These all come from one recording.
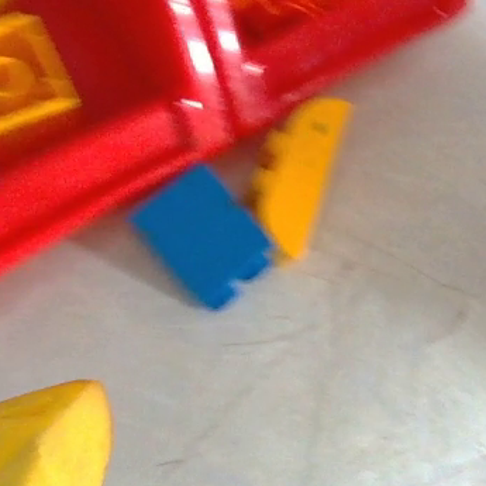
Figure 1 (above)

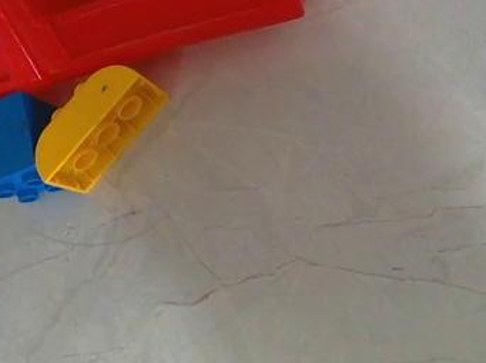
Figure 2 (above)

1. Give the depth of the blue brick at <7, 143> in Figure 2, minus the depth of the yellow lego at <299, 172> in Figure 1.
5.7 centimetres.
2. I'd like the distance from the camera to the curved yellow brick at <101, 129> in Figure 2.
25.1 centimetres.
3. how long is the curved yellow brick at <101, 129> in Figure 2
6.4 centimetres.
